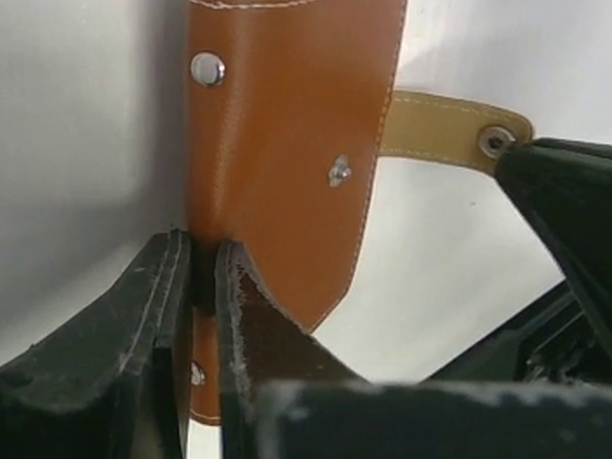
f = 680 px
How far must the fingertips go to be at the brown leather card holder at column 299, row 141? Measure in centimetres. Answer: 3.3 cm
